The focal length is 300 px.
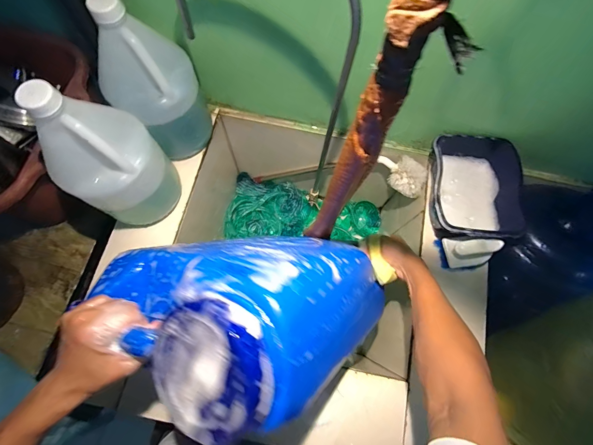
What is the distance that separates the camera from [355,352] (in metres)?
0.856

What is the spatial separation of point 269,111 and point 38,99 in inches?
21.11

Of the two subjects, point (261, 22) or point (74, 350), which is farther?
point (261, 22)

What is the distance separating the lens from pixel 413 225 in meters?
0.690

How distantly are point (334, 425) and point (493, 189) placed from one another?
0.544 m

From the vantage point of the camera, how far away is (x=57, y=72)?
61.4 cm

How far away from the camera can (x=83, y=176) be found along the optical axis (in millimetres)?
428

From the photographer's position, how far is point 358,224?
3.200ft

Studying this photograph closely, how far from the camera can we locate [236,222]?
3.031ft

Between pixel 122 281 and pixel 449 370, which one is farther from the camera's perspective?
pixel 122 281

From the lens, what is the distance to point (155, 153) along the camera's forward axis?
479 millimetres

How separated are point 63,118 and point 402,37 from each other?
38.7cm

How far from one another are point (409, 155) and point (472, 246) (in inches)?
9.97

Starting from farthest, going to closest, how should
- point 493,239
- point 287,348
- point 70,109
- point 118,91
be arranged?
point 493,239 → point 118,91 → point 70,109 → point 287,348

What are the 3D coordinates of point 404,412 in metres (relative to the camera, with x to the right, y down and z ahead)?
(0.189, 0.334, 0.524)

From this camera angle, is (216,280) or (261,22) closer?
(216,280)

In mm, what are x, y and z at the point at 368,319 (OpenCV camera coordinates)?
(117, 157, 483)

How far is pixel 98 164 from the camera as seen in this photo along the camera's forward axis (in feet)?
1.371

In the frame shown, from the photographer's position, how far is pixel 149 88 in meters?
0.470

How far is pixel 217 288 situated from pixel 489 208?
0.575m

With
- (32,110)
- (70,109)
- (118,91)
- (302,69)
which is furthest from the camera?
(302,69)

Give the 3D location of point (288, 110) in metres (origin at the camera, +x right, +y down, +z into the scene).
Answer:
(-0.022, -0.305, 0.813)

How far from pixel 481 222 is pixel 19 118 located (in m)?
0.892
